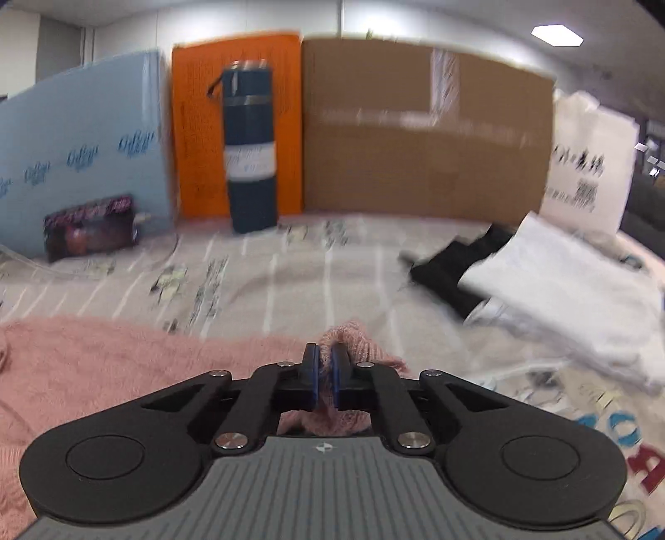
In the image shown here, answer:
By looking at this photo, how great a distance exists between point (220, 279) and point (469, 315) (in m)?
0.209

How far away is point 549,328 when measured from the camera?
197mm

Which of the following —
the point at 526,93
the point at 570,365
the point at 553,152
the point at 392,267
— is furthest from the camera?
the point at 553,152

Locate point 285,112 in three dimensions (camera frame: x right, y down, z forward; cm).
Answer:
(-5.2, -22.4, 38.2)

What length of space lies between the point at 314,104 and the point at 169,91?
216mm

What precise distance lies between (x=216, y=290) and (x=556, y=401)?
272 mm

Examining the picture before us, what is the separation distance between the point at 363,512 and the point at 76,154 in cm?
48.3

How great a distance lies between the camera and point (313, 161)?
1.409 ft

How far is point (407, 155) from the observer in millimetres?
419

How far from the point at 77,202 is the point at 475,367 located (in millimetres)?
505

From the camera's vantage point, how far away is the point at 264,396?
0.246 ft

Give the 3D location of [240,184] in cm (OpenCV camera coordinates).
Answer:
(-10.1, -11.2, 35.9)

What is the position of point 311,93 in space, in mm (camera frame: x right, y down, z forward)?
(-17, -254, 379)

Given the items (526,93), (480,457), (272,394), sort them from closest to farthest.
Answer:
(480,457) < (272,394) < (526,93)

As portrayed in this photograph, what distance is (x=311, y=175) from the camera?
44.0 cm

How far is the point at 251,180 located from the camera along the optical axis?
1.170ft

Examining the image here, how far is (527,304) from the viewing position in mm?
215

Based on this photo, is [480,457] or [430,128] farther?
[430,128]

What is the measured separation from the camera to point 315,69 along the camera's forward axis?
36.0cm

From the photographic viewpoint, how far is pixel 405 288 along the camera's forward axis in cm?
26.8

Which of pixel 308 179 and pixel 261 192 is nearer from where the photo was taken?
pixel 261 192

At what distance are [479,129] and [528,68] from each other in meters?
0.154

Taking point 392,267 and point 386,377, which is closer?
point 386,377
